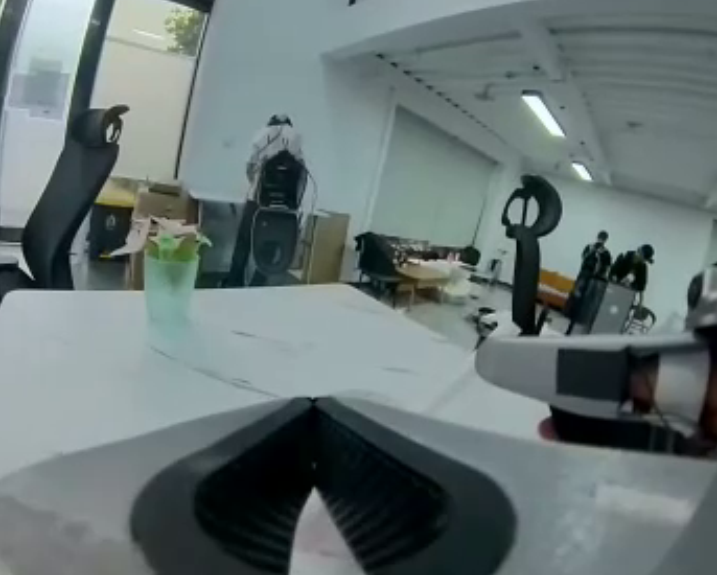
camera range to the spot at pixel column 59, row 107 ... 5.3 ft
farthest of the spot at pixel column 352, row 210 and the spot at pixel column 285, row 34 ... the spot at pixel column 352, row 210
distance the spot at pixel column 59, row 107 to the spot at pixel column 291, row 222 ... 7.4 ft
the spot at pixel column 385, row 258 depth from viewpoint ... 11.8 ft
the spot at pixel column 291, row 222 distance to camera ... 6.7 ft
